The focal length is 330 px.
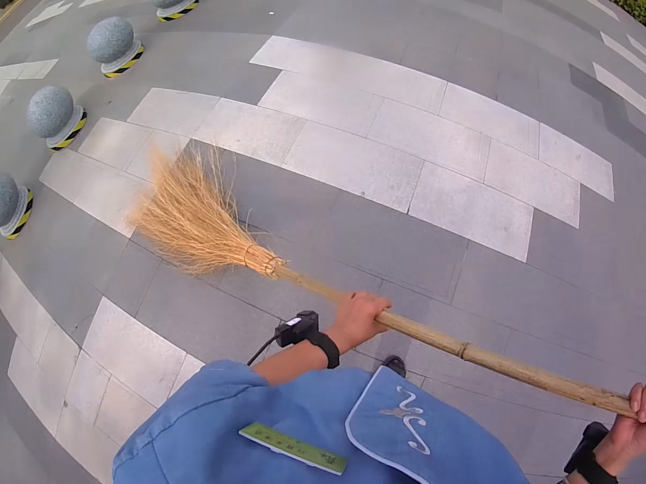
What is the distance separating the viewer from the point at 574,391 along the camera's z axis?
264mm

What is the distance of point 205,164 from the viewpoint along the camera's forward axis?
141.9 centimetres

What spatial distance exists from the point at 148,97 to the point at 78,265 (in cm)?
119.5

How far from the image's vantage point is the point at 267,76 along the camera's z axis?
1.77m

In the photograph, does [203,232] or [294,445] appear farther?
[203,232]

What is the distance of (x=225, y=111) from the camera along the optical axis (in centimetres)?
164.0

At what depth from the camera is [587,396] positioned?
0.821 feet

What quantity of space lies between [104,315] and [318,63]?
5.952ft

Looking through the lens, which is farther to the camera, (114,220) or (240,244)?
(114,220)

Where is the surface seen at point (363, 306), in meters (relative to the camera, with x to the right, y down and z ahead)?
(0.064, 0.103, 0.517)

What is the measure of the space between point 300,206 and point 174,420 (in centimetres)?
129.9

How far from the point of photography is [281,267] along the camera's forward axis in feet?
2.60

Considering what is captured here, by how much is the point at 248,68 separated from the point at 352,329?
6.029ft

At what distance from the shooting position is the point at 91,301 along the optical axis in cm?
132.7

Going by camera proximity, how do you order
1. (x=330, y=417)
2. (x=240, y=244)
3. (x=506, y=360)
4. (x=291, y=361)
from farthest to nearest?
(x=240, y=244), (x=291, y=361), (x=506, y=360), (x=330, y=417)

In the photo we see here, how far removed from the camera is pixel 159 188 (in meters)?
1.38

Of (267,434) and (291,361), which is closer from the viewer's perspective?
(267,434)

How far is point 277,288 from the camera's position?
4.213ft

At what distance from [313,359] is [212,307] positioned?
0.98m

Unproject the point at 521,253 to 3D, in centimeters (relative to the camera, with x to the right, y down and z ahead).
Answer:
(94.7, 6.4, 136.9)

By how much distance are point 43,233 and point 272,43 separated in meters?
1.90

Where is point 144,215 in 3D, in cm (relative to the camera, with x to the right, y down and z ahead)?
(-78.8, -11.0, 130.4)

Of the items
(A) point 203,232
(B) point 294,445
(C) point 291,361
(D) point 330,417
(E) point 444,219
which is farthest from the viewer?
(E) point 444,219
